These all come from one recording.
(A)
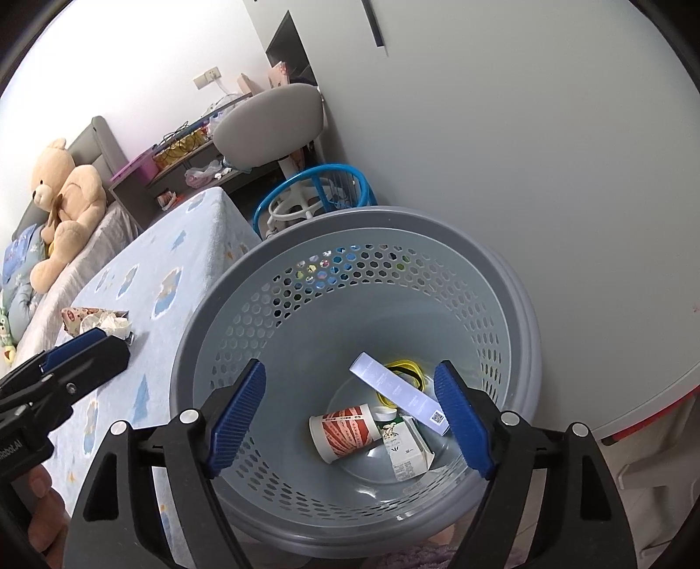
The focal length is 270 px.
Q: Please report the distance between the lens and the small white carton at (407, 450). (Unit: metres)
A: 0.271 m
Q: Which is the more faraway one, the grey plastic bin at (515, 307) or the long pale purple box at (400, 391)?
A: the long pale purple box
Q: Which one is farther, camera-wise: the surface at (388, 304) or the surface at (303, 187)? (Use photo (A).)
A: the surface at (303, 187)
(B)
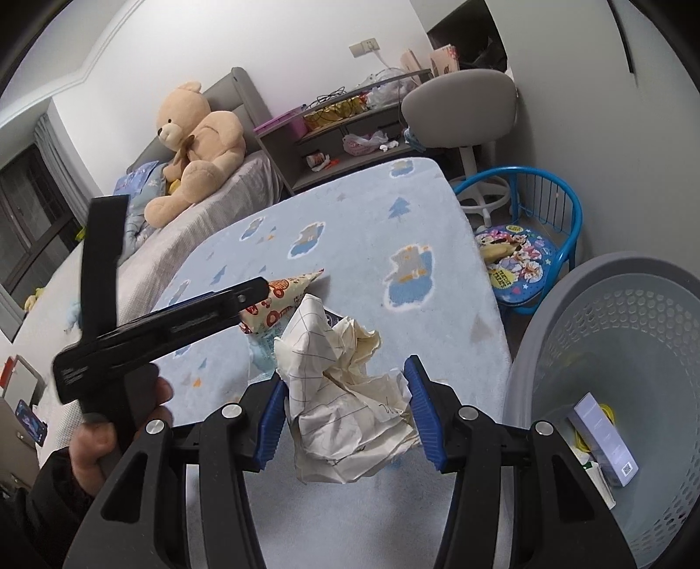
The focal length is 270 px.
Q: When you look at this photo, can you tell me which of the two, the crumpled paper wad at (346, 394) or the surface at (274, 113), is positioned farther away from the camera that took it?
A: the surface at (274, 113)
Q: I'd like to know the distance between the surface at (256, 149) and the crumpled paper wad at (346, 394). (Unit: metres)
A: 1.715 m
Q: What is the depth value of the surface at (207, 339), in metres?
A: 0.335 m
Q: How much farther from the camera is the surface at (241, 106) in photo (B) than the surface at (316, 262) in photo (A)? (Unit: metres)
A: 1.014 m
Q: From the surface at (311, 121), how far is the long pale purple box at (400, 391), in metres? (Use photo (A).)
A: 0.803 m
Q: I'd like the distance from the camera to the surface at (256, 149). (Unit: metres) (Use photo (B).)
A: 1.418 m
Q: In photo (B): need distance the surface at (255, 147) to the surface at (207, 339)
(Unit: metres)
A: 1.499 m
